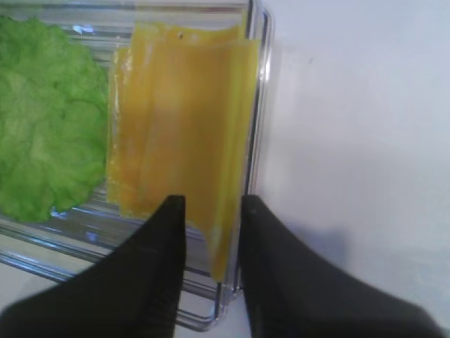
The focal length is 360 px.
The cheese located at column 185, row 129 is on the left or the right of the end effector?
Left
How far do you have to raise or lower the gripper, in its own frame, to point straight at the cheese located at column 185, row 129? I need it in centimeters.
1.4 centimetres up
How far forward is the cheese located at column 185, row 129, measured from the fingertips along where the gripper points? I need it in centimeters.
5.6 centimetres
